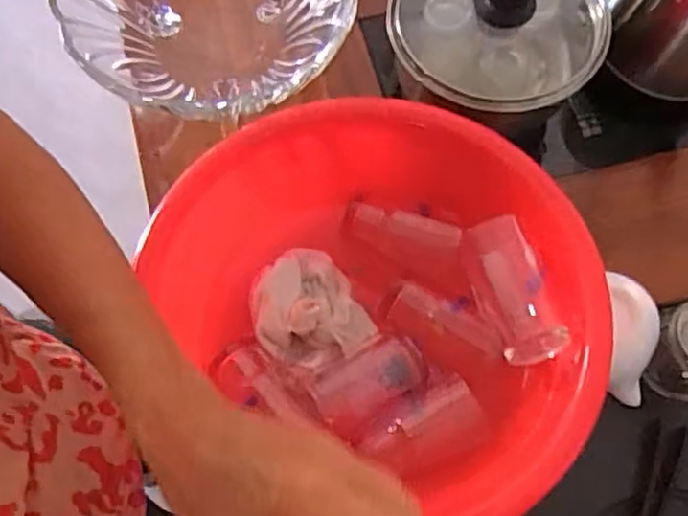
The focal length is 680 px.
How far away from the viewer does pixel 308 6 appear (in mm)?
586

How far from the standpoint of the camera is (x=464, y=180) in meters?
0.50

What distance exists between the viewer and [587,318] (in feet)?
1.47

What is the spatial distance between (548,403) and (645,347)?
4.01 inches

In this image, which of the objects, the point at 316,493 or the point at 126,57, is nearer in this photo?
the point at 316,493

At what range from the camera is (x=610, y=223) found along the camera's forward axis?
0.59 metres

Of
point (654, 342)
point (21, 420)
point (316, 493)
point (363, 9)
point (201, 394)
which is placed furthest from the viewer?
point (363, 9)

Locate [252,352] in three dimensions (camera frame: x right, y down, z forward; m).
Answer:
(-0.067, 0.070, 0.486)

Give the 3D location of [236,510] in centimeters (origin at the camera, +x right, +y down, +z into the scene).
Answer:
(-4.5, 10.6, 27.4)

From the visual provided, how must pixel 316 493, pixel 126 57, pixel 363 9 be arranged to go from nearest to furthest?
1. pixel 316 493
2. pixel 126 57
3. pixel 363 9

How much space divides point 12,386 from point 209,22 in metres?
0.39

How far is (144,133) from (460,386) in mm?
379

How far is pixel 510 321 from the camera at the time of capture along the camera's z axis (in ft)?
1.54

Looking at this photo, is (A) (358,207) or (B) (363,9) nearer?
(A) (358,207)

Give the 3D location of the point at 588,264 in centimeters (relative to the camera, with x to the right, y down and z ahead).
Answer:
(16.1, 0.6, 45.6)

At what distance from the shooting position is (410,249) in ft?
1.68

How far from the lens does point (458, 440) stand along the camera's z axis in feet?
1.48

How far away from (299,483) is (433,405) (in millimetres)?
204

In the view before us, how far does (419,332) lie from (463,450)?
0.309ft

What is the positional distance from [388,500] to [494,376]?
0.716 ft

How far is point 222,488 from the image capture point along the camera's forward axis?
27.4 cm

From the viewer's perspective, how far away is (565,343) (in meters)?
0.45

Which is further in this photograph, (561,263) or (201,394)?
(561,263)
